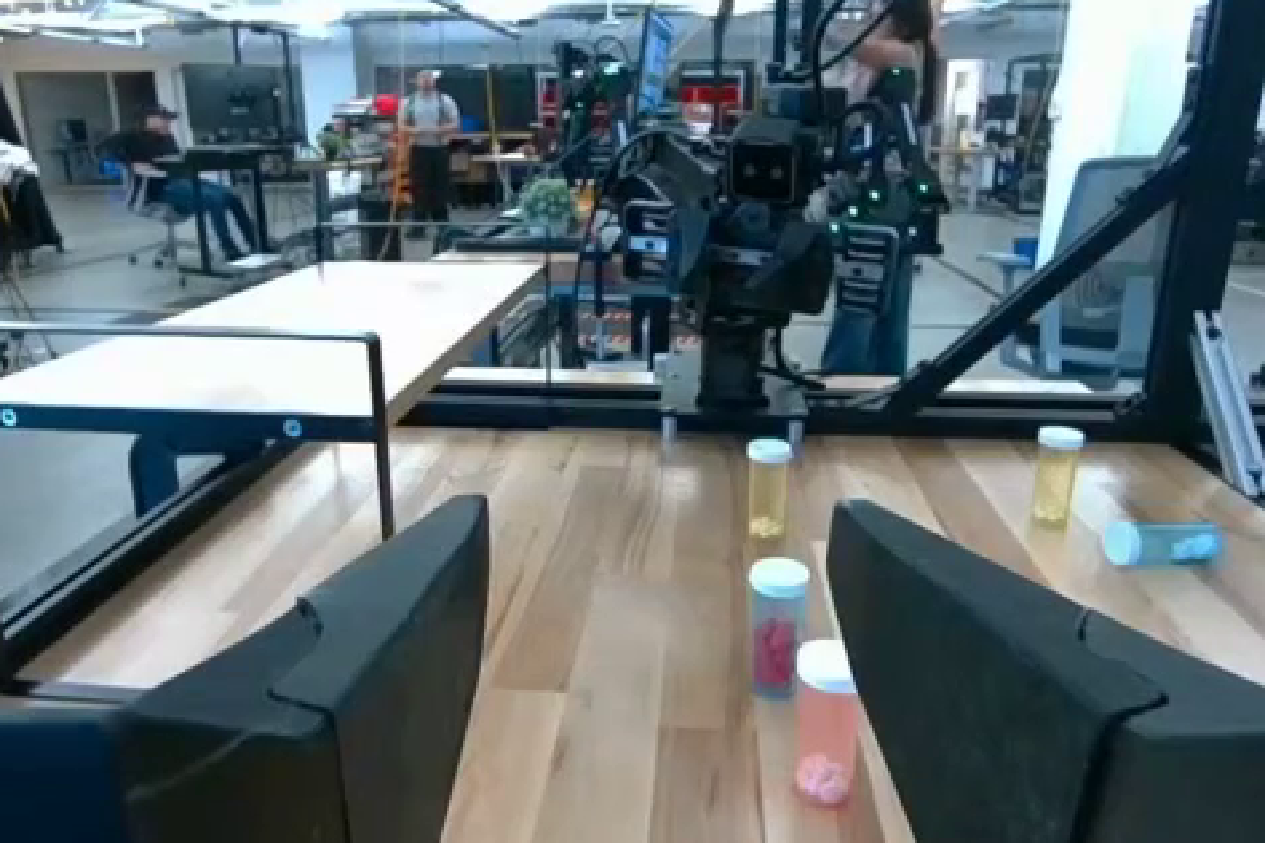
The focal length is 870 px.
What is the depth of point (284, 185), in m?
4.424
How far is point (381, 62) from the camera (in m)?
4.276
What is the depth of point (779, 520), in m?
0.561
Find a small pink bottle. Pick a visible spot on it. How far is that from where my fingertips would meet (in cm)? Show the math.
Where the fingertips would meet: at (677, 542), depth ≈ 11.0 cm
Small pink bottle: at (825, 739), depth ≈ 33.6 cm
Ahead = object depth - fingertip depth = 33.6 - 11.0 = 22.6 cm
Right of the fingertips ≈ 7.8 cm
Down from the fingertips ≈ 11.7 cm
Total distance = sqrt(ahead^2 + right^2 + down^2) = sqrt(22.6^2 + 7.8^2 + 11.7^2) = 26.6 cm
